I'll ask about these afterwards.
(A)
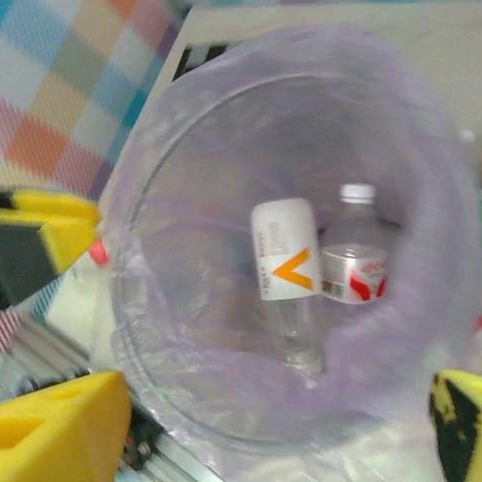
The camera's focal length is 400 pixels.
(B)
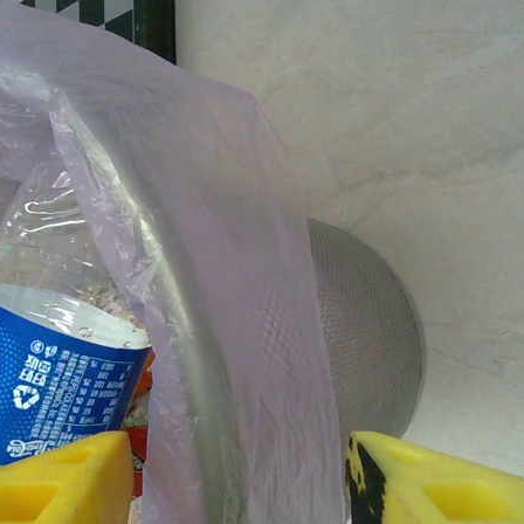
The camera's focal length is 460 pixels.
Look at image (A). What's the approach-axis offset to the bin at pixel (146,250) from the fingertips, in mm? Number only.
220

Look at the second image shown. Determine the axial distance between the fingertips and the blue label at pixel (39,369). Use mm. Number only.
38

